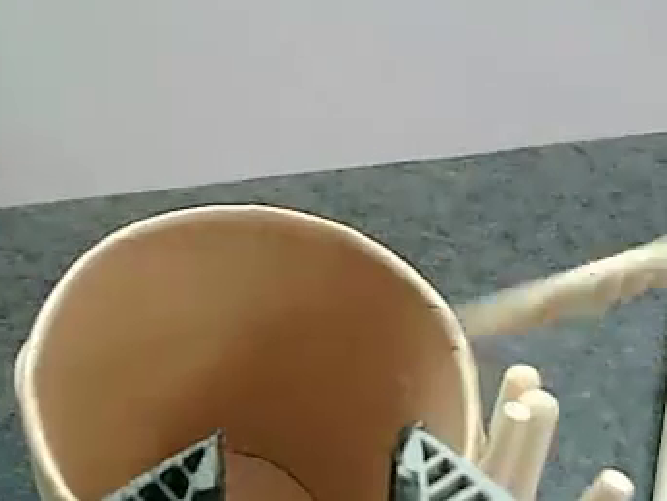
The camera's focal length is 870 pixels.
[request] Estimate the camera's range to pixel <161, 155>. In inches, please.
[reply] around 16.9 inches
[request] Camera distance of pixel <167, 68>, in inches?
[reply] around 15.6 inches
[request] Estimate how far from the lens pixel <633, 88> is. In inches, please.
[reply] around 20.4 inches
